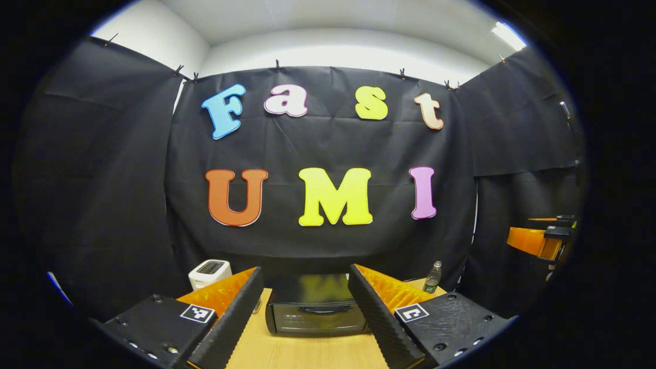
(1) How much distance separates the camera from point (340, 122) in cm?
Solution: 85.6 cm.
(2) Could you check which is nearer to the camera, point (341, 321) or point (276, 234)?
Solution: Point (341, 321).
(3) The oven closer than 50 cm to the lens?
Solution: Yes.
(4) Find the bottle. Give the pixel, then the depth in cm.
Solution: (432, 276), 52.6 cm
